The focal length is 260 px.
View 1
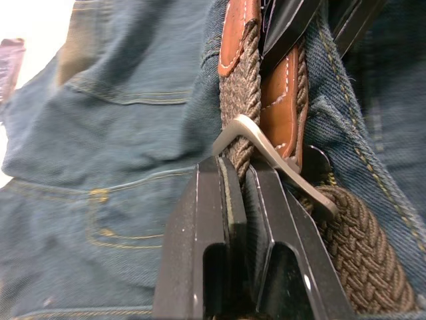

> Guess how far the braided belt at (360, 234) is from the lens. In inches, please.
3.0
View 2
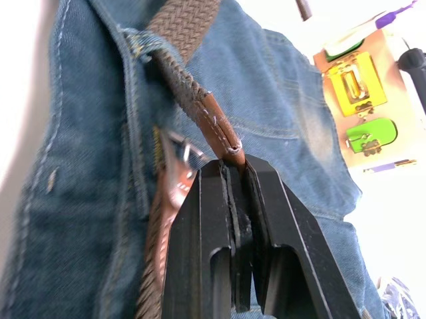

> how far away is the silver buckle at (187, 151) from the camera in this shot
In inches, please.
5.5
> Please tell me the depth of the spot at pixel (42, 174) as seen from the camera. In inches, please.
3.7
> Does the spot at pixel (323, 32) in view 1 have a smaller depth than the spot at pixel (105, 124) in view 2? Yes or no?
Yes.
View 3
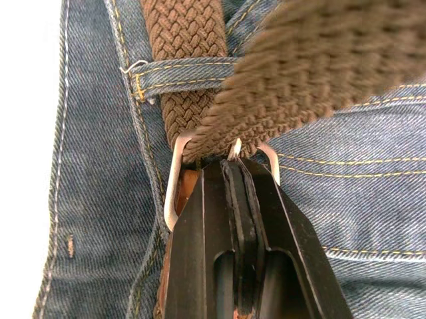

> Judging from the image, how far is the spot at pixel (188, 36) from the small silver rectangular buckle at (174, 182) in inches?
2.3
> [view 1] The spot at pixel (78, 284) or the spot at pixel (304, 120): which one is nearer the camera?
spot at pixel (304, 120)
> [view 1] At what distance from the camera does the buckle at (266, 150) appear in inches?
3.1
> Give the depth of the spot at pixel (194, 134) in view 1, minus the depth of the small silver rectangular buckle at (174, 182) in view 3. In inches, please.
2.6
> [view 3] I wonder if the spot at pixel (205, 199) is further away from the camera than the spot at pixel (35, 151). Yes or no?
No.
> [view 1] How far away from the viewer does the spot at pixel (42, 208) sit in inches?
8.0
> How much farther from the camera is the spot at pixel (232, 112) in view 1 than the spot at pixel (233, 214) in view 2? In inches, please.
1.2
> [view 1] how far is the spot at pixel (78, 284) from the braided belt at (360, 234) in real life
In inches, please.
6.4
